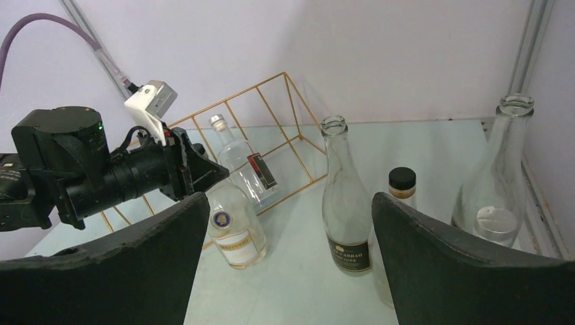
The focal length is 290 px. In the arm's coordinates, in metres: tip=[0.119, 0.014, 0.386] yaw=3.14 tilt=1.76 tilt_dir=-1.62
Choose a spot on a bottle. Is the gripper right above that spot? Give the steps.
Bottle: pixel (234, 227)
Where the gripper would land: below the picture
Offset right in the picture ≈ -0.157 m
Offset up in the picture ≈ 0.202 m
Picture right, in the arm's axes = (cos(yaw), sin(yaw)) = (cos(3.14), sin(3.14)) = (-1.000, 0.002)
Picture up, in the arm's axes = (-sin(yaw), cos(yaw)) = (-0.002, -1.000)
Move = offset right × picture right + offset up × picture up = -0.157 × (-1.000, 0.002) + 0.202 × (-0.002, -1.000) = (0.157, -0.202) m
Goal = tip + move = (0.119, 0.014) + (0.157, -0.202) = (0.276, -0.188) m
Distance to move = √(0.157² + (-0.202)²) = 0.256 m
Lined up (within 0.02 m)? 0.256 ≥ 0.02, so no
